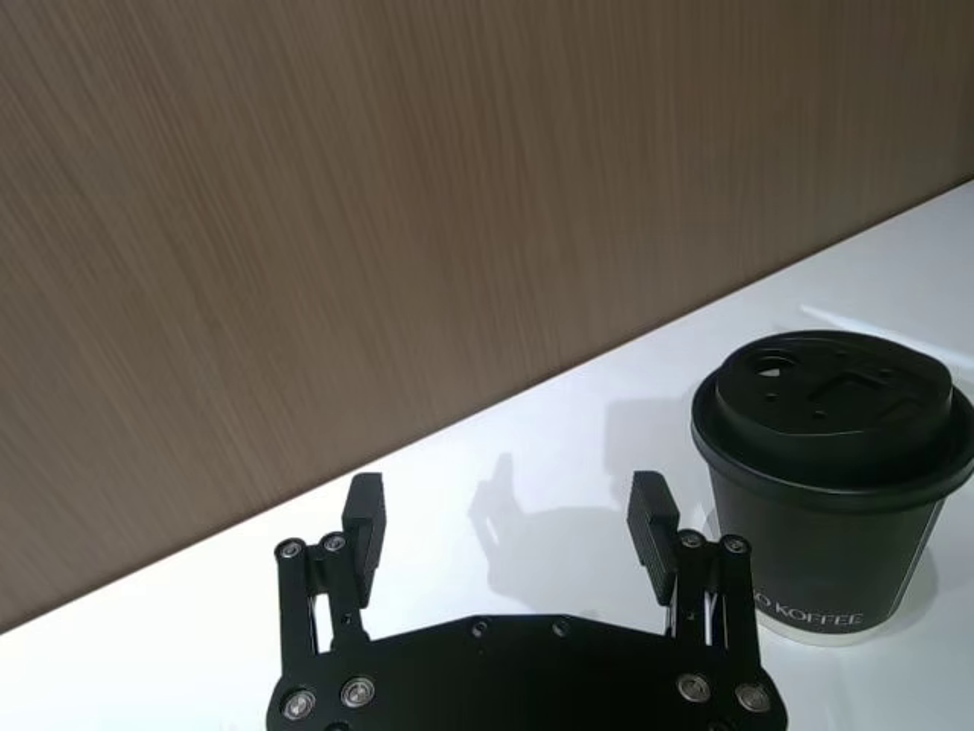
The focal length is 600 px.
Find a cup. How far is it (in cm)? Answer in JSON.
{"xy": [833, 437], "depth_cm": 18.1}
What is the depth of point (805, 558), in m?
0.202
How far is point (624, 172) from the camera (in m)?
0.411
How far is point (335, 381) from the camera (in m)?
0.374
